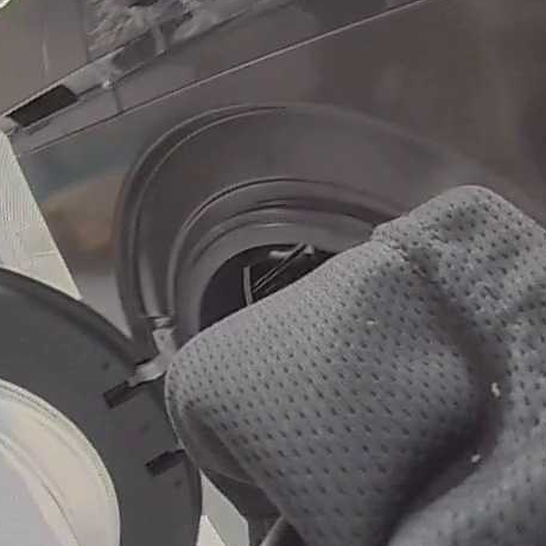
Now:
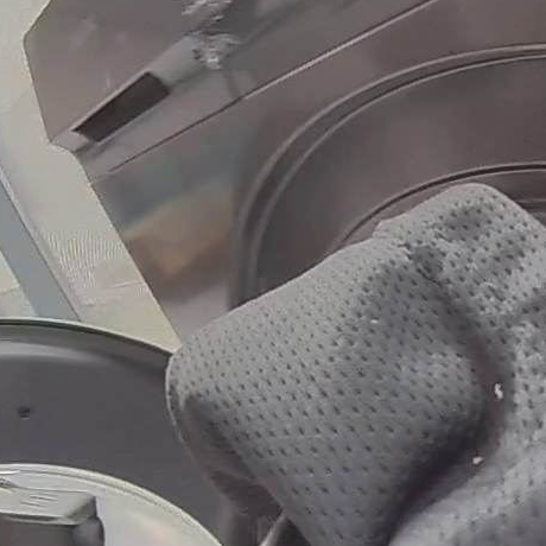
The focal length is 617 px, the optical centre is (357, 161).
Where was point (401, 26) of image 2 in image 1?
[219, 81]
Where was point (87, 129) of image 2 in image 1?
[17, 117]
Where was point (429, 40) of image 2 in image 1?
[235, 93]
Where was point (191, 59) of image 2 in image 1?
[91, 80]
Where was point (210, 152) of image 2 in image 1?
[102, 146]
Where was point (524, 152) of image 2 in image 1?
[295, 171]
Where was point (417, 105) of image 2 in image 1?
[231, 132]
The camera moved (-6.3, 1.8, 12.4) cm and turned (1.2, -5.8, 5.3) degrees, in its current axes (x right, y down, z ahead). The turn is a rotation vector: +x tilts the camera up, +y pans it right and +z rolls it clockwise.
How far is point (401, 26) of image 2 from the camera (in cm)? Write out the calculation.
Same point in image 1: (219, 81)
Lens distortion: small
Corrected for the turn = (219, 81) rotated by (-1.2, 5.8, -5.3) degrees = (277, 105)
Shift in x = 277 - 401 = -124 px
Pixels from centre = 277 - 357 = -80 px
Depth = (focal length * move right - pixels from centre * move ahead) / shift = (617 * (-6.3) - (-80) * 12.4) / (-124) = (-3887.1 - (-992)) / (-124) = -2895.1 / (-124) = 23.3 cm
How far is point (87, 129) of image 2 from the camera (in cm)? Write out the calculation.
Same point in image 1: (17, 117)
Lens distortion: too large to triangulate
Depth by eye: about 39.3 cm
